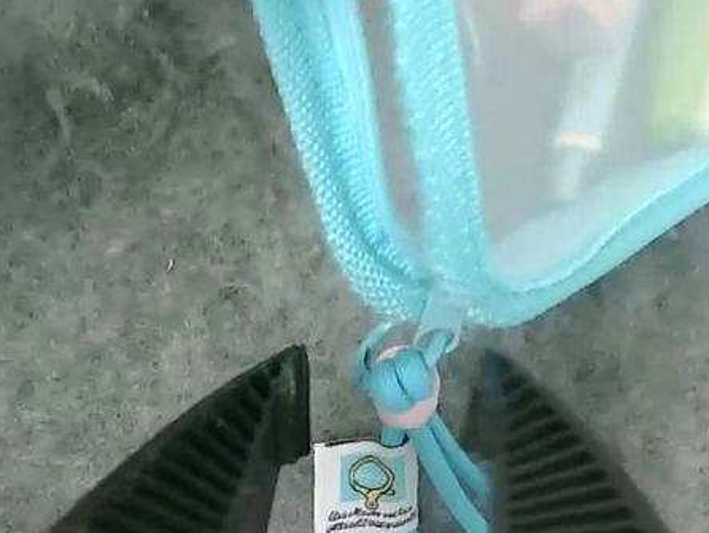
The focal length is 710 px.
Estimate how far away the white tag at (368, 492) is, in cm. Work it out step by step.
Physical span ≈ 2.8 cm
Opposite edges: (315, 492), (417, 492)
Apparent span = 417 − 315 = 102 px
Distance = focal length × physical span / apparent span = 710 × 2.8 / 102 = 19.5 cm
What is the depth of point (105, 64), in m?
0.18
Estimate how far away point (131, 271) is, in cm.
18.7
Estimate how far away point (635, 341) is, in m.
0.22
